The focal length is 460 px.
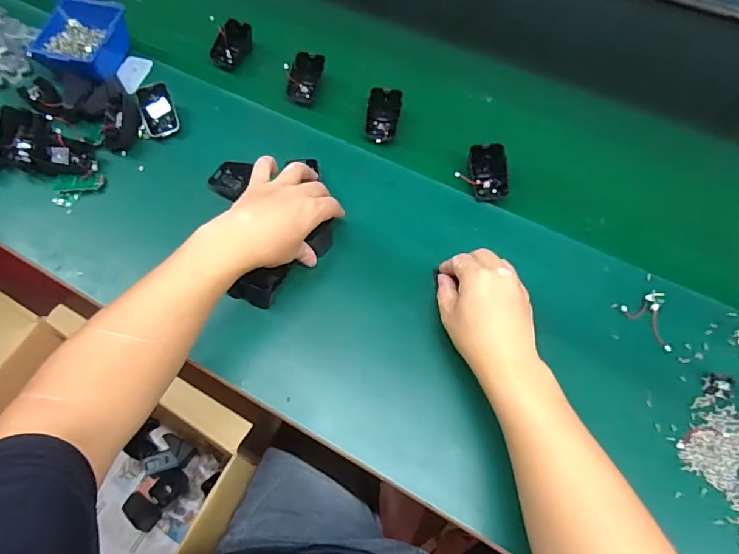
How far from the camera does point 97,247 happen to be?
21.86 inches

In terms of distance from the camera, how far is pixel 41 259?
523 millimetres

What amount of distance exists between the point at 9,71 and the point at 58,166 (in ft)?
0.696

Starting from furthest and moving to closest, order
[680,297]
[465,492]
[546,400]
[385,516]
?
[385,516], [680,297], [465,492], [546,400]

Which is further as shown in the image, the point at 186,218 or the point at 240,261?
the point at 186,218

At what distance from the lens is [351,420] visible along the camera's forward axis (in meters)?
0.491

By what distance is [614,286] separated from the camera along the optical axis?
0.561 meters

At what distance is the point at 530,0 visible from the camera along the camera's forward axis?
0.950 meters

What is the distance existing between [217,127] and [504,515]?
57.3cm

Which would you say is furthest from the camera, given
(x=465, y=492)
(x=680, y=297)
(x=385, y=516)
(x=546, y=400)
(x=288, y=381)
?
(x=385, y=516)

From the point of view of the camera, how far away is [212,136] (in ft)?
2.050

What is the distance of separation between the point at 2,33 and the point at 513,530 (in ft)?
3.078

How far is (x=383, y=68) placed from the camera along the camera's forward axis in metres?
0.674

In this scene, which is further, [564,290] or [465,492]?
[564,290]

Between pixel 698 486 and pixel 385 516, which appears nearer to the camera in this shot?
pixel 698 486

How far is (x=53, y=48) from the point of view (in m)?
0.616

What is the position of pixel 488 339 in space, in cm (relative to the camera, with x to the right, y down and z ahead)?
(10.7, 5.8, 44.4)

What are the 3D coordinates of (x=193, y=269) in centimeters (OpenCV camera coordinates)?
(-15.4, -0.7, 38.8)

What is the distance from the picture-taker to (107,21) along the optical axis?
61.2 centimetres

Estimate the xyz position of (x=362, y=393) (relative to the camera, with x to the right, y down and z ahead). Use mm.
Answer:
(-10, 129, 510)

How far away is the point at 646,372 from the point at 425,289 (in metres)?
0.241

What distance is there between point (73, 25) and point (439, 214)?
23.43 inches

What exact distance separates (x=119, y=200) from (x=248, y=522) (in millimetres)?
451
